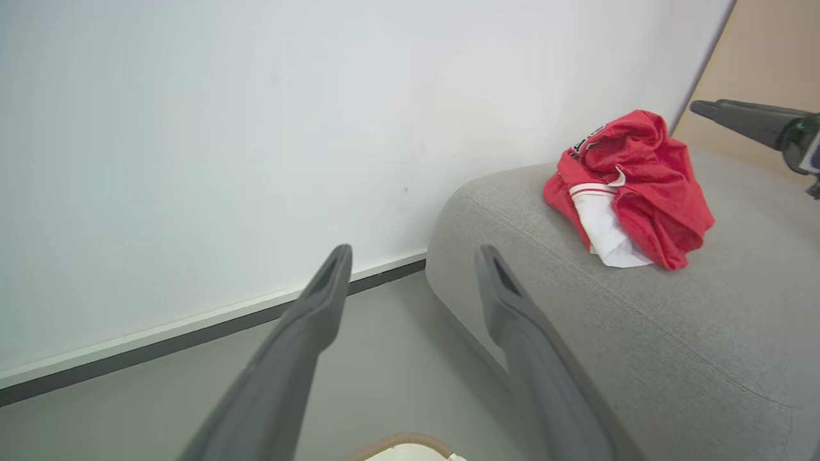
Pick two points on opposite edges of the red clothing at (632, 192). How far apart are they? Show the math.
Actual span ≈ 19.3 cm
Opposite edges: (586, 138), (685, 253)
Span in pixels = √((685 - 586)² + (253 - 138)²) = 152 px
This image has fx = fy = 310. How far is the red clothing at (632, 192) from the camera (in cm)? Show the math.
Distance from the camera = focal length × actual span / span in pixels = 310 × 19.3 / 152 = 39.4 cm
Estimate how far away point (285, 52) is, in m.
0.416
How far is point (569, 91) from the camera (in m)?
0.768
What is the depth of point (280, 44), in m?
0.409
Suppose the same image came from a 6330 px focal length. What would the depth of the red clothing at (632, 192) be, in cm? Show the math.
Distance from the camera = focal length × actual span / span in pixels = 6330 × 19.3 / 152 = 803.7 cm
